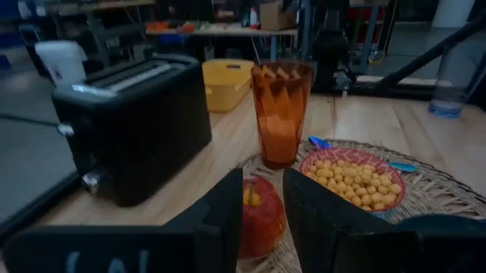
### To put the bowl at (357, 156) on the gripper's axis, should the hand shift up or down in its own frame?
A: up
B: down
B

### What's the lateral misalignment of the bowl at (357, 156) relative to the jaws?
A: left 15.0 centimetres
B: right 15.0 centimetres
B

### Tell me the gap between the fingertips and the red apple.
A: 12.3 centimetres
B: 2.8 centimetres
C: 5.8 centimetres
A

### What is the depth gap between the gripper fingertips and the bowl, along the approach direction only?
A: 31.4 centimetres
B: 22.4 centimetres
B

